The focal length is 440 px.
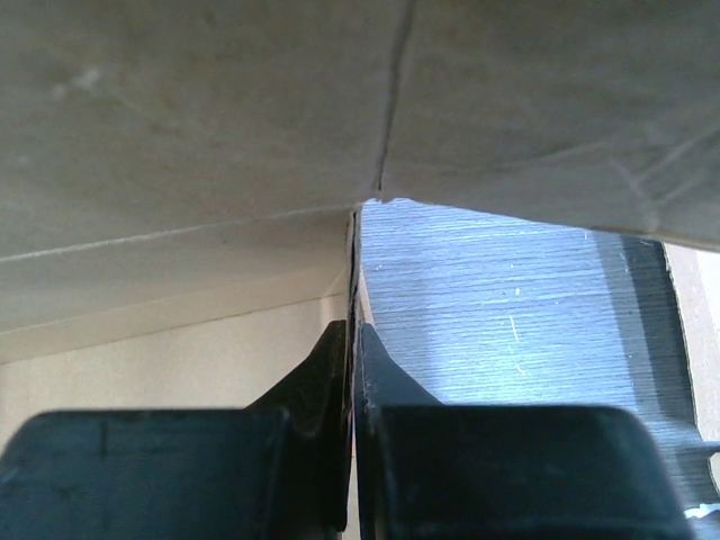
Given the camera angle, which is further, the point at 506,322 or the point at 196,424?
the point at 506,322

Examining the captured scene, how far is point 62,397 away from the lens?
0.29m

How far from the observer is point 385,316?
29.4cm

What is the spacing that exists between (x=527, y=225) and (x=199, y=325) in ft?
0.77

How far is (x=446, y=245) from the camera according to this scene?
0.30 meters

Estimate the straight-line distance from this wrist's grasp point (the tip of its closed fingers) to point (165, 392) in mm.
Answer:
197

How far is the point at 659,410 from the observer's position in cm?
27.5

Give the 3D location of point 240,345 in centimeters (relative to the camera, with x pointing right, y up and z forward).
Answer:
(-7.6, -4.7, 29.5)

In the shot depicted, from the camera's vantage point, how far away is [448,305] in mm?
294

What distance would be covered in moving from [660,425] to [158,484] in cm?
32.7

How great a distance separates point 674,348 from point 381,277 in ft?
0.64

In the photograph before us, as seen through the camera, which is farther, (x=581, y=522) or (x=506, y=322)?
(x=506, y=322)

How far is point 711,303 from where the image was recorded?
10.85 inches

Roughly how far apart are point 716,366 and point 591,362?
7.1 centimetres

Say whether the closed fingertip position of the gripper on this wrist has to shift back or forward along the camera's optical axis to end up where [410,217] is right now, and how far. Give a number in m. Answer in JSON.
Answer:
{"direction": "forward", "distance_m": 0.159}

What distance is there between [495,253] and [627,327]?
3.82 inches

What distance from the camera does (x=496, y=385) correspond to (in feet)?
0.92

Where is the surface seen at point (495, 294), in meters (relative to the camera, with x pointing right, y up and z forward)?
(0.094, -0.013, 0.295)

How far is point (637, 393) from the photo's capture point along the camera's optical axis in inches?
10.93

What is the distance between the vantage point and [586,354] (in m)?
0.28

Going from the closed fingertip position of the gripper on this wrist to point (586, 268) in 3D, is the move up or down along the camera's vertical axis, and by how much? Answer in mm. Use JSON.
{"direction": "up", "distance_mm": 23}

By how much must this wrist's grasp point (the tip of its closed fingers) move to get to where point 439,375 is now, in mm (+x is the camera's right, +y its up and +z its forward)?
(57, -47, 135)

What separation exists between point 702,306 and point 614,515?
0.31 metres

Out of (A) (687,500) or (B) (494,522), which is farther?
(A) (687,500)

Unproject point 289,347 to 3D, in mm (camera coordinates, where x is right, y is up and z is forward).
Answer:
(-43, -47, 293)
